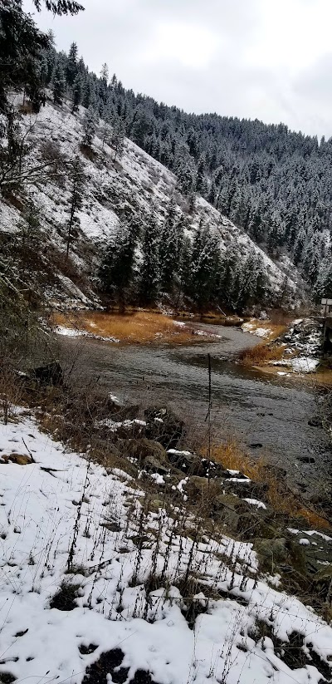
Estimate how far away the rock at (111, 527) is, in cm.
502.5
